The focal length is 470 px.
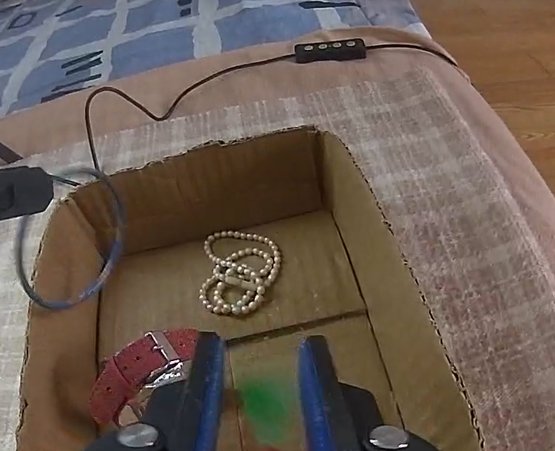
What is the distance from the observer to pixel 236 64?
46.0cm

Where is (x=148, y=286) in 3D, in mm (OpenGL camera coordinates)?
(-79, -38, -283)

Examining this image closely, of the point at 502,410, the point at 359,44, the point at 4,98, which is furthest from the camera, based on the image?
the point at 4,98

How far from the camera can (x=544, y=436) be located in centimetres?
18.5

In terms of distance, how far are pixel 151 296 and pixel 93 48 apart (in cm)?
49.0

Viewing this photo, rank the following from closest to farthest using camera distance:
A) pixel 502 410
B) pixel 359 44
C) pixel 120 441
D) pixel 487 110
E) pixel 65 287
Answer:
pixel 120 441
pixel 502 410
pixel 65 287
pixel 487 110
pixel 359 44

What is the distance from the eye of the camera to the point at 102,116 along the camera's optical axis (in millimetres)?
436

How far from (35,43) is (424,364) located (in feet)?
2.529

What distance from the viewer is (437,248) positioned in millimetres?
271

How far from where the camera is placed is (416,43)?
45.4 centimetres

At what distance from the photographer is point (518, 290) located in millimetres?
236

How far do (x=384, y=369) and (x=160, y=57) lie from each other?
18.14 inches

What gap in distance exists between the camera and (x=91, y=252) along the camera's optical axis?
0.284 metres

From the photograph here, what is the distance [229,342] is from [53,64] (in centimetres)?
54.3

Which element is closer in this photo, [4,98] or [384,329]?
[384,329]

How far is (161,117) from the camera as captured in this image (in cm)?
41.6

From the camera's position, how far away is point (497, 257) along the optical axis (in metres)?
0.254

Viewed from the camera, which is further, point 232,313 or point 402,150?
point 402,150

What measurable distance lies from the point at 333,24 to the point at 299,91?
177 millimetres

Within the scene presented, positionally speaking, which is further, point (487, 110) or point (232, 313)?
point (487, 110)

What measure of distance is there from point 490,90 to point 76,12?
0.856 m

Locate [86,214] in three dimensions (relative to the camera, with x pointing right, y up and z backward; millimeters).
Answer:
(-118, 7, -276)

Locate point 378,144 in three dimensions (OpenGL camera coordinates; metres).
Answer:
(0.076, 0.060, -0.346)
